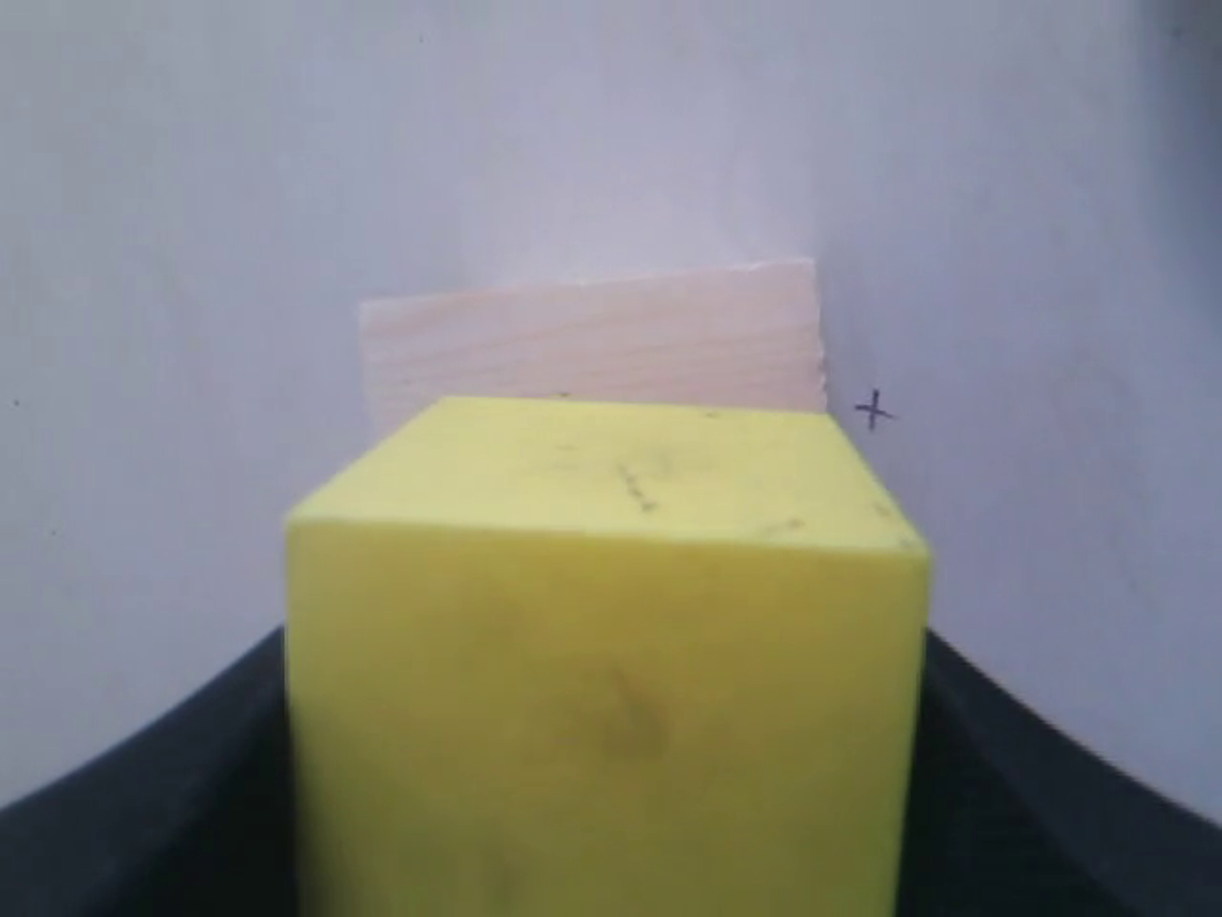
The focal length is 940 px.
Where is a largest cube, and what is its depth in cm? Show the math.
Position in the image: (604, 640)
Opposite edges: (289, 658), (921, 658)
Span in pixels = 921 - 289 = 632 px
True span: about 6.0 cm
Depth = focal length * true span / span in pixels = 940 * 6.0 / 632 = 8.9 cm
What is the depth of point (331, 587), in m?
0.090
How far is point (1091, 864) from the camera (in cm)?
6.5
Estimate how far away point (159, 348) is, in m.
0.259
